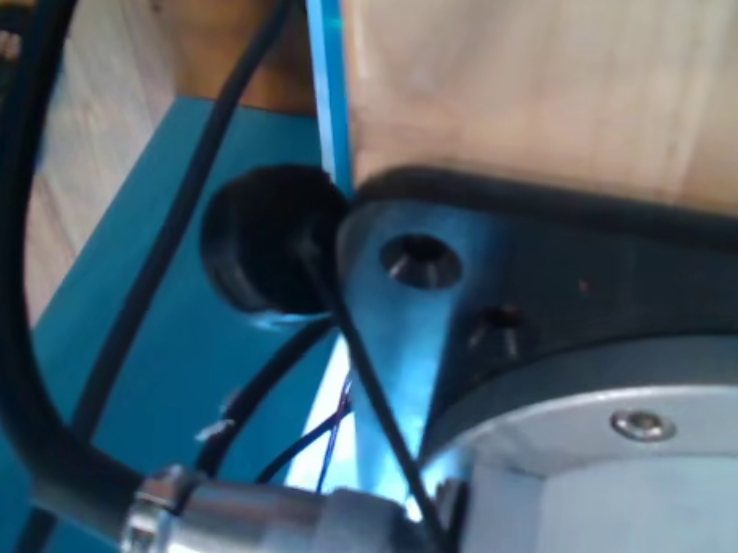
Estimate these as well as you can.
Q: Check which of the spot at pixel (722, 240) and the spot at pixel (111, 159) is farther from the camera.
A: The spot at pixel (111, 159)
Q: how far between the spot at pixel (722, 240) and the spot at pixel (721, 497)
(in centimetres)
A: About 3.4 cm
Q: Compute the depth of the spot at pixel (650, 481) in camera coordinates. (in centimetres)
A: About 13.3 cm
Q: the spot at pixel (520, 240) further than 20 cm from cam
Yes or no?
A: No
